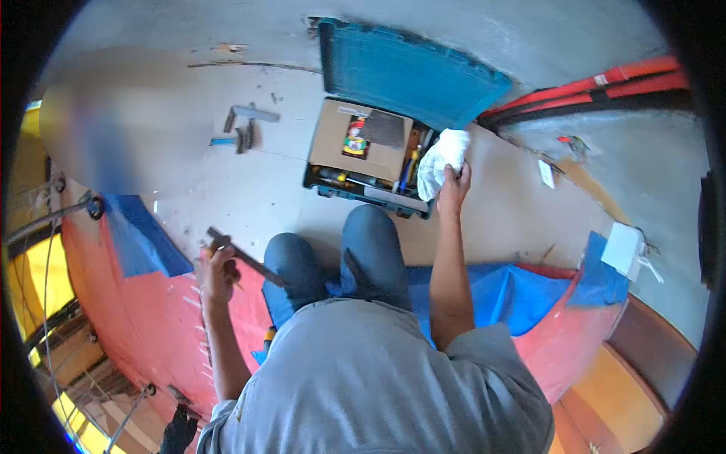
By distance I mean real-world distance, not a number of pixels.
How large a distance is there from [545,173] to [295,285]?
967 millimetres

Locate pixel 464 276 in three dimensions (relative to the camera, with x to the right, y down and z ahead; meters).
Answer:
(0.208, 0.094, 0.437)

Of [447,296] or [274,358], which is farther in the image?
[447,296]

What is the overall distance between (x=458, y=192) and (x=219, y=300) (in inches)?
22.08

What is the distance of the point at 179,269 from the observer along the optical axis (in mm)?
808

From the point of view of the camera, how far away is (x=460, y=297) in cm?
40.9

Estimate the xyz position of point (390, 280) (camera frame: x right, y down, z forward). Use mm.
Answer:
(69, 122, 559)

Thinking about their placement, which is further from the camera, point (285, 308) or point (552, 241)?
point (552, 241)

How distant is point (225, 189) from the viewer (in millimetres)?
747

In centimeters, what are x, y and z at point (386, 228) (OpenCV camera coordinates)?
(7.0, -0.5, 66.6)

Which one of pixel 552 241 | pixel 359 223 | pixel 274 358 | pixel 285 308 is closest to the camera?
pixel 274 358

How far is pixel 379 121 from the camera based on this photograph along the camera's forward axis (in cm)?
62.7

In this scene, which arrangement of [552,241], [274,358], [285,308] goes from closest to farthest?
[274,358], [285,308], [552,241]

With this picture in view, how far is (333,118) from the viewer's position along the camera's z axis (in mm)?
626

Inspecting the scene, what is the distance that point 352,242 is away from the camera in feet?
2.10

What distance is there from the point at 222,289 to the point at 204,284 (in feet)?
0.13

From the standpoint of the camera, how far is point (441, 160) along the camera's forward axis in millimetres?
549

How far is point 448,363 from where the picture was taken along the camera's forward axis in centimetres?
22.7

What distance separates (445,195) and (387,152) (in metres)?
0.24

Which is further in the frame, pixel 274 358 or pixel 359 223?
pixel 359 223

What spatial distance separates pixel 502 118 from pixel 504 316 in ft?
2.68

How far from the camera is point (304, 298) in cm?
55.0

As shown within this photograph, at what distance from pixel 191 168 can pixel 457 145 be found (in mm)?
943
